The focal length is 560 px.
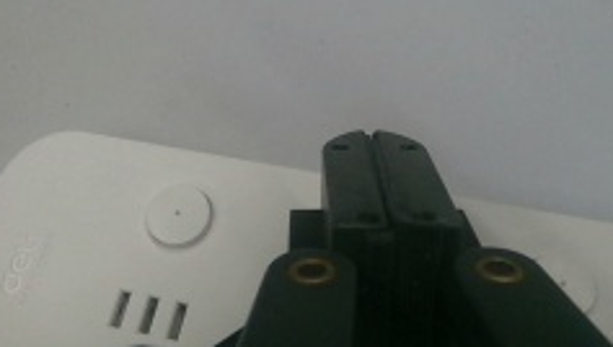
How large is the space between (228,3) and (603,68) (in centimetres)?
12.6

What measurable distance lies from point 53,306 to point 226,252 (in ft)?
0.12

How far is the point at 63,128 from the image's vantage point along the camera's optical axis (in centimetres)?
17.3

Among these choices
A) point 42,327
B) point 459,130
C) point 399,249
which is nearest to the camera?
point 399,249

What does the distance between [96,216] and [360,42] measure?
101 millimetres

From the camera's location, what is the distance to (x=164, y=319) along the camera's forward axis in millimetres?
118

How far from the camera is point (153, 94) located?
17.7cm

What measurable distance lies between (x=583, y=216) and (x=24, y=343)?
0.476ft

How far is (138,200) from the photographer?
129 mm

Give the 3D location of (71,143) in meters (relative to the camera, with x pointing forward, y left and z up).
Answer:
(0.135, 0.057, 0.007)

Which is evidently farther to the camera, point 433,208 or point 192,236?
point 192,236

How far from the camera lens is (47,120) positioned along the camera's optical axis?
174mm

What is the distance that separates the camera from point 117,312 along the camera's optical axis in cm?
12.0

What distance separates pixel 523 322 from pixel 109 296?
8.8cm

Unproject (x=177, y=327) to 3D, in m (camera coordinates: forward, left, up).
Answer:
(0.120, 0.027, -0.032)

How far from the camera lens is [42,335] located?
11.8cm

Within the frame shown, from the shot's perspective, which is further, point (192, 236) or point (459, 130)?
point (459, 130)

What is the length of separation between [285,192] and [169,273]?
0.03 metres

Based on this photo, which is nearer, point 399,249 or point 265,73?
point 399,249

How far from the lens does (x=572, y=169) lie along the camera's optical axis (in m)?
0.17

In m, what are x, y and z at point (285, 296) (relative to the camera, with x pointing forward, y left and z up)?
(0.068, 0.002, -0.015)

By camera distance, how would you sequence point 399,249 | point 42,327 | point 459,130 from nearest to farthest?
point 399,249 < point 42,327 < point 459,130

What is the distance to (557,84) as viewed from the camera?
177 mm
